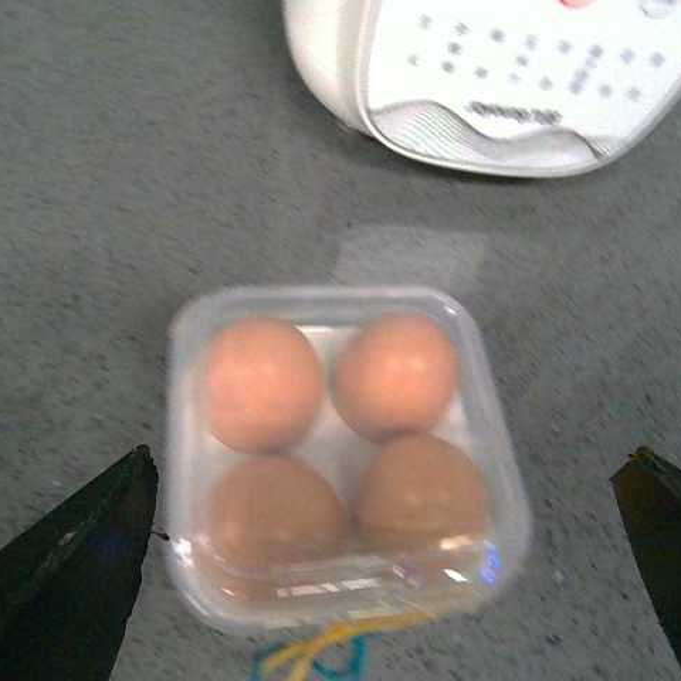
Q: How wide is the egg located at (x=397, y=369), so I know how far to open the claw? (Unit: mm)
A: Around 40 millimetres across.
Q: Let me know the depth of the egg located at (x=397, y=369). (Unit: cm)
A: 17.3 centimetres or so.
